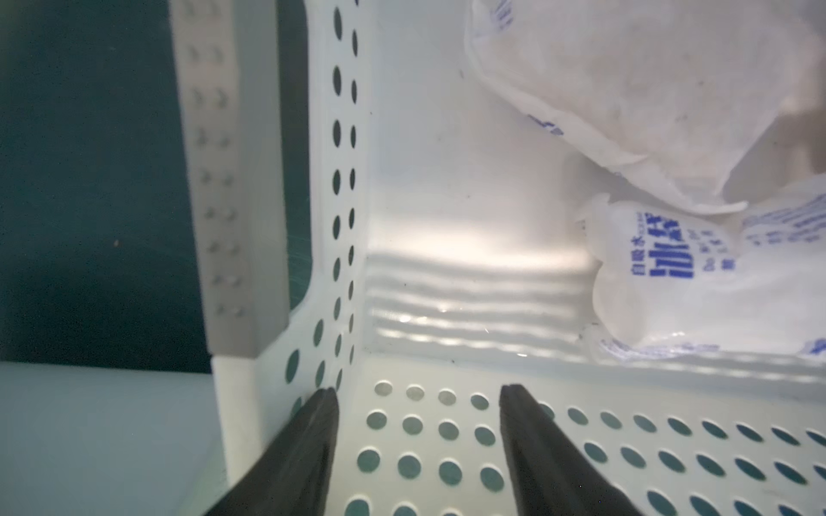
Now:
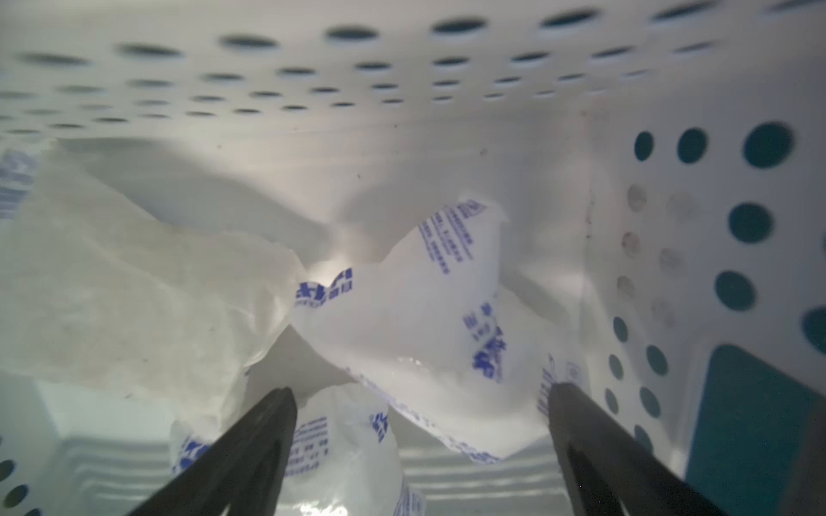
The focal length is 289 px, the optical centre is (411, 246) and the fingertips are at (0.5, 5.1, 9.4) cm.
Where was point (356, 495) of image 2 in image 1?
out of view
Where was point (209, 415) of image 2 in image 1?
[706, 176]
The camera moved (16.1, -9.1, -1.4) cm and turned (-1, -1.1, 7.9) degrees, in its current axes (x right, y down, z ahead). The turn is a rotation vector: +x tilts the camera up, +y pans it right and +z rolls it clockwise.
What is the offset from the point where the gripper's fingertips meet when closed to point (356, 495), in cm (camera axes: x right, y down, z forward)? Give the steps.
Match in image 1: out of view, so can't triangulate
Estimated depth ≈ 10.4 cm
Right of the camera ≈ -2.0 cm
Down from the camera ≈ 8.3 cm
Offset = (right, down, depth) − fingertips = (-2.0, 8.3, 10.4) − (0.5, 5.1, 9.4) = (-2.5, 3.2, 1.0) cm
If I closed now, would that point be between the fingertips? no
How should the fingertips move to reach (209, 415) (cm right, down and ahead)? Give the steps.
Match in image 1: (706, 176)
Lens distortion: small
Corrected for the turn = (706, 176) rotated by (1, 1.1, -7.9) degrees = (706, 128)
Disparity in x = 706 − 209 = 497 px
Pixels from centre = 706 − 411 = 295 px
Depth = (focal length × move right − pixels from centre × move ahead) / disparity = (289 × 16.1 − 295 × (-1.4)) / 497 = (4652.9 − (-413)) / 497 = 5065.9 / 497 = 10.2 cm
Right of the camera ≈ -7.1 cm
Down from the camera ≈ 5.6 cm
Offset = (right, down, depth) − fingertips = (-7.1, 5.6, 10.2) − (0.5, 5.1, 9.4) = (-7.6, 0.5, 0.8) cm
If I closed now, would that point be between the fingertips? no
